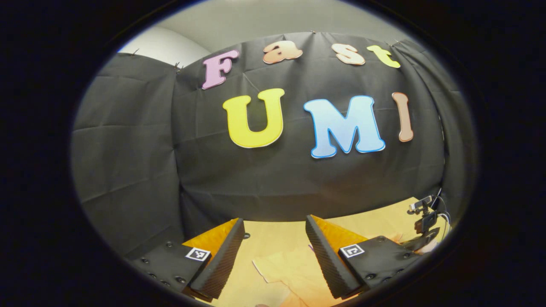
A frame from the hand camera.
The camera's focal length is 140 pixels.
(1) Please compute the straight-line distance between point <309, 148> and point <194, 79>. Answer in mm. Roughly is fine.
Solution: 1189 millimetres
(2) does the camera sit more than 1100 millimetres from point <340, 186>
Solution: No
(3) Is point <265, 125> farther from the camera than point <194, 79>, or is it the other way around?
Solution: Point <194, 79>
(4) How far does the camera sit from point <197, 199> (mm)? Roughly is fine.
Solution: 826 millimetres
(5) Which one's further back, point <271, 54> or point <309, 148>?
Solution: Point <271, 54>
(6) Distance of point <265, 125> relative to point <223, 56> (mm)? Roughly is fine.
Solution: 922 millimetres
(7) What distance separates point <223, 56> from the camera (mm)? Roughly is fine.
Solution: 857 millimetres
